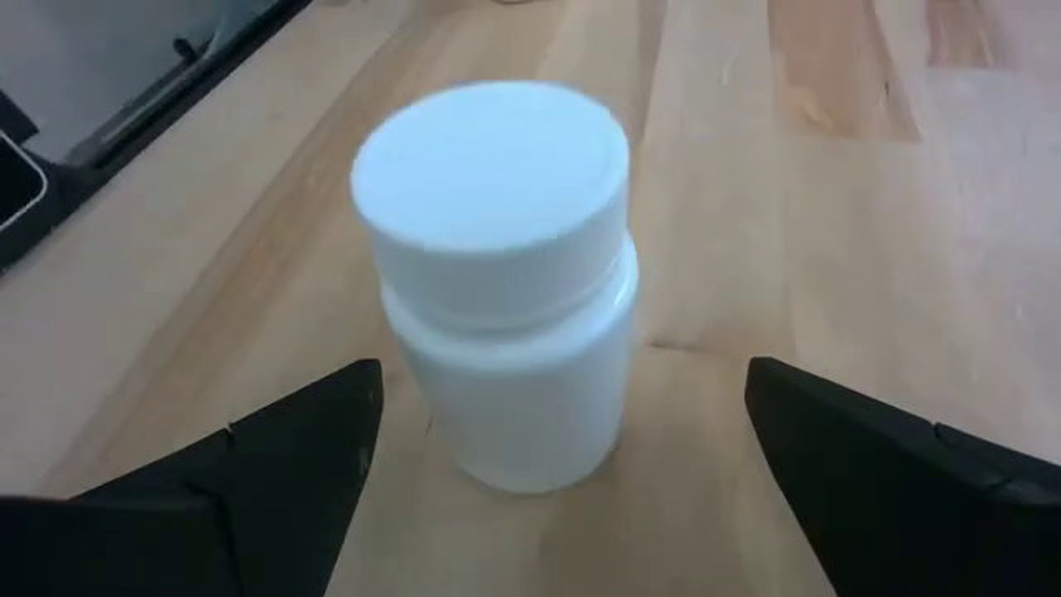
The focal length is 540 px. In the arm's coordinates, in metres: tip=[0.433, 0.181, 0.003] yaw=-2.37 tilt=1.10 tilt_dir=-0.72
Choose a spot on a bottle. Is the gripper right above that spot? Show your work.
Bottle: pixel (498, 282)
Where the gripper would land: (580, 385)
Error right in the image ≈ -0.007 m
Error up in the image ≈ -0.017 m, after correcting for the viewing angle (in raw pixels, the point is above the landing spot)
Image right, in the arm's axes = (cos(yaw), sin(yaw)) = (cos(-2.37), sin(-2.37)) = (-0.717, -0.697)
Image up, in the arm's axes = (-sin(yaw), cos(yaw)) = (0.697, -0.717)
Move = error right × image right + error up × image up = -0.007 × (-0.717, -0.697) + (-0.017) × (0.697, -0.717) = (-0.007, 0.017) m
Goal = tip + move = (0.433, 0.181) + (-0.007, 0.017) = (0.426, 0.198) m
Distance to move = √((-0.007)² + 0.017²) = 0.018 m
Lined up (within 0.02 m)? 0.018 < 0.02, so yes
